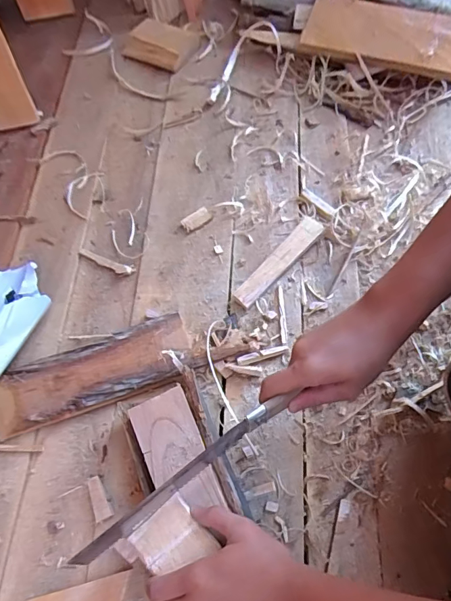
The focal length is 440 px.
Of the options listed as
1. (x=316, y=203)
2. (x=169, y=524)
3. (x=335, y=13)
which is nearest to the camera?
(x=169, y=524)

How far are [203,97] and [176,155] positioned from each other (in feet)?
0.39

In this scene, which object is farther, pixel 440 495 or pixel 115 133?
pixel 115 133

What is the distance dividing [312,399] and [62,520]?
29.6cm

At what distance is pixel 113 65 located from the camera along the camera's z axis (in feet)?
2.72

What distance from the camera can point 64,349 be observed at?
55.4 centimetres

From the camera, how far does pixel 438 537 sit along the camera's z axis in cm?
40.5

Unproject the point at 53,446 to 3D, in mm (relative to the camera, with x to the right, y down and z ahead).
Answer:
(-195, 170, 488)

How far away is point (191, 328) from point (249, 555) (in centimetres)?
28.9

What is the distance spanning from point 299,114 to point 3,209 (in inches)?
18.26

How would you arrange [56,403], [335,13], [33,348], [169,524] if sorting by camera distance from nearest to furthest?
[169,524] → [56,403] → [33,348] → [335,13]

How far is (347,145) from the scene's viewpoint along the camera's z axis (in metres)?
0.69

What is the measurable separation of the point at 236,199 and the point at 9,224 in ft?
1.06

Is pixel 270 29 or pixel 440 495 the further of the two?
pixel 270 29

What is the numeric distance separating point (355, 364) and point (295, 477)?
0.518ft

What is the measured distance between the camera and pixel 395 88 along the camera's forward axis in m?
0.73

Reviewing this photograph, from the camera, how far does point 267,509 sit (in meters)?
0.42

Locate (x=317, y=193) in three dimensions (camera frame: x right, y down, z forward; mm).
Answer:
(131, -141, 649)

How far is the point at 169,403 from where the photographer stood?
43.5cm

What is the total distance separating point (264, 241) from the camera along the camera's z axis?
614 millimetres

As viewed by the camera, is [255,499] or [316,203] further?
[316,203]

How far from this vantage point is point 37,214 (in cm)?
67.5

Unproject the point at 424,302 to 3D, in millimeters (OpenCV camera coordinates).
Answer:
(168, 5, 369)
